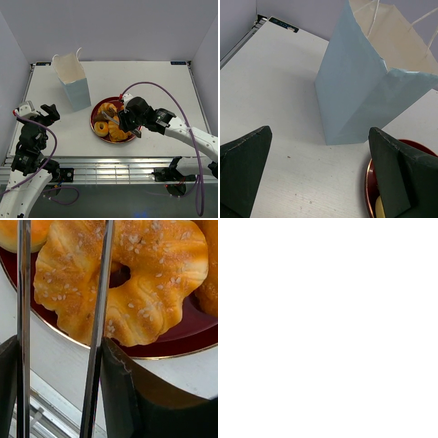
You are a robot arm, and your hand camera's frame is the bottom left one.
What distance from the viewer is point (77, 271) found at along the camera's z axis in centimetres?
22.4

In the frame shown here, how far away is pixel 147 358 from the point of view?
279 mm

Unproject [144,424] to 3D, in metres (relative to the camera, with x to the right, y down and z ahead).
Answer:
(0.008, 0.021, 0.065)

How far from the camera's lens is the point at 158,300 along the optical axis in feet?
0.74

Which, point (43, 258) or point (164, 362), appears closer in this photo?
point (43, 258)

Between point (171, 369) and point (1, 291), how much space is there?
8.08 inches

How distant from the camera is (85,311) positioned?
0.773 ft

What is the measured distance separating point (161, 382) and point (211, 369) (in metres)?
0.23

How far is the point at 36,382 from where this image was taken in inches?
13.06

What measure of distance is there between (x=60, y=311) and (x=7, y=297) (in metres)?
0.10

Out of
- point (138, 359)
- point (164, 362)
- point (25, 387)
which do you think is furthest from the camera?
point (164, 362)

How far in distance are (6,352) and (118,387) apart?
5.1 centimetres

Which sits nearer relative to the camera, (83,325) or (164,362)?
(83,325)

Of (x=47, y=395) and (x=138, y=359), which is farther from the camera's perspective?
(x=47, y=395)

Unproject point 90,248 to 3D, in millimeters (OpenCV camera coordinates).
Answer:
(-14, -63, 215)

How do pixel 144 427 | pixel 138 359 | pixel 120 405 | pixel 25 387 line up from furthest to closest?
1. pixel 138 359
2. pixel 25 387
3. pixel 120 405
4. pixel 144 427

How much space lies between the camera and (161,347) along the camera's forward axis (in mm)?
291

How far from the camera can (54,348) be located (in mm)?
312

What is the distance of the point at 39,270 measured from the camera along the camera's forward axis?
0.23m

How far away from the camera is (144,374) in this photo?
9.9 cm

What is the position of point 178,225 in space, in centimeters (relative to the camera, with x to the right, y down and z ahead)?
(5.1, -7.7, 21.0)

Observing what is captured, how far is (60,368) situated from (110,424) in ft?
0.69

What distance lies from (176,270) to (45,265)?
0.10 meters
